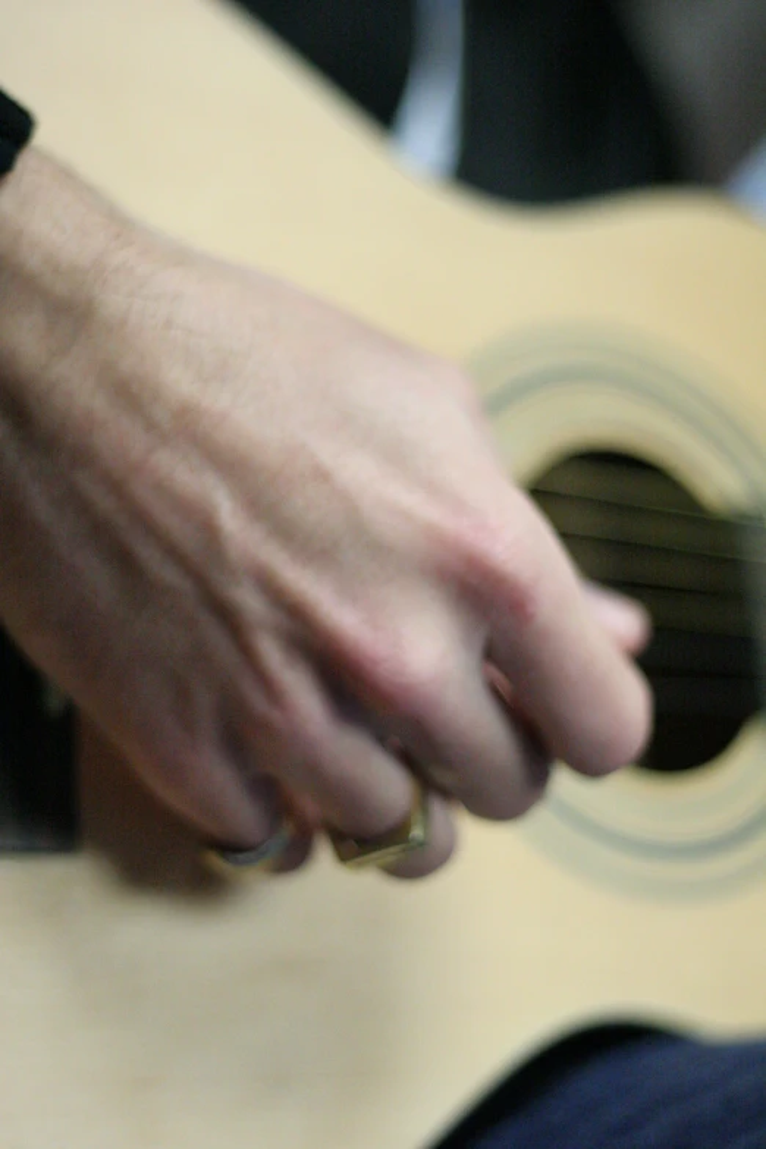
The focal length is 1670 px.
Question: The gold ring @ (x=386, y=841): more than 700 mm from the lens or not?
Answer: no

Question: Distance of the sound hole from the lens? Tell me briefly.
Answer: Its depth is about 500 mm.

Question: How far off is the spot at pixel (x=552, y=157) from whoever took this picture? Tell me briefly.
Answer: Close to 680 mm.

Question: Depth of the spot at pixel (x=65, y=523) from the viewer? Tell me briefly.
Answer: About 321 mm.

